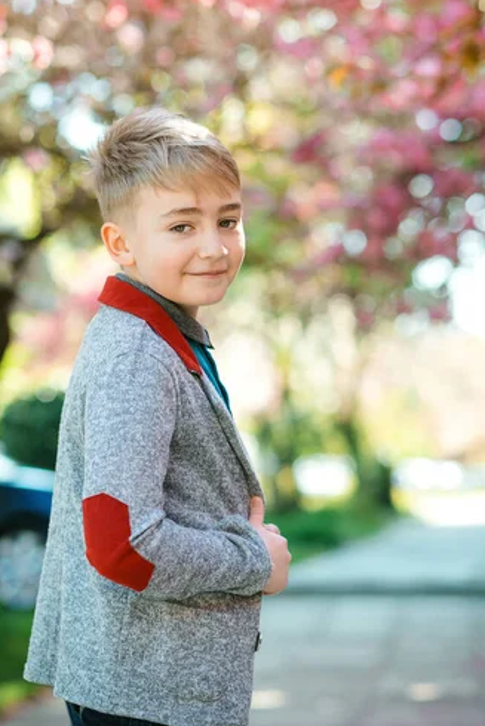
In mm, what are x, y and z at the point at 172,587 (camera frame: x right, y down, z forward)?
(-100, 322, 1788)

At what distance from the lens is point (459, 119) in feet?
25.1

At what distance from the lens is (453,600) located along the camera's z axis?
10.4m

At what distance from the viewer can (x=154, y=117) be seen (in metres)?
1.98

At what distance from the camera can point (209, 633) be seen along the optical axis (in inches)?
74.3

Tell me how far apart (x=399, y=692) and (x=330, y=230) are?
16.1ft

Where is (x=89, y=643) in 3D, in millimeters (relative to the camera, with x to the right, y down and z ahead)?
(-234, 430, 1906)

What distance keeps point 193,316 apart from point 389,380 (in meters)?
35.2

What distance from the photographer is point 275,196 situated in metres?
10.3

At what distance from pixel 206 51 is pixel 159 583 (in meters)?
5.00

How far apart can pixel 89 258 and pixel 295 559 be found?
192 inches

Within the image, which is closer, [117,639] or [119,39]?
[117,639]

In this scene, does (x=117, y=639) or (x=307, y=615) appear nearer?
(x=117, y=639)

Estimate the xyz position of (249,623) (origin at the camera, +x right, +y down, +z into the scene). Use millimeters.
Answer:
(11, 404, 1937)

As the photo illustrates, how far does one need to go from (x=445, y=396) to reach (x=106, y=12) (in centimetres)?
4266

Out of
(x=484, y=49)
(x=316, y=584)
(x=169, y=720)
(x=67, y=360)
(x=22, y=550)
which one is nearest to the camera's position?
(x=169, y=720)

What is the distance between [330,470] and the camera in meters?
39.7

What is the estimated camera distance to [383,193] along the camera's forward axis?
8.09 meters

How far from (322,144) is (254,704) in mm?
4067

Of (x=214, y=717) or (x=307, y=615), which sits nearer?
(x=214, y=717)

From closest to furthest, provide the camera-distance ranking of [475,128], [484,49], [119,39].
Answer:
1. [484,49]
2. [119,39]
3. [475,128]

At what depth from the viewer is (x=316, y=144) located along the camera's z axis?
8733 mm

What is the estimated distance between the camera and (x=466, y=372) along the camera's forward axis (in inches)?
1877
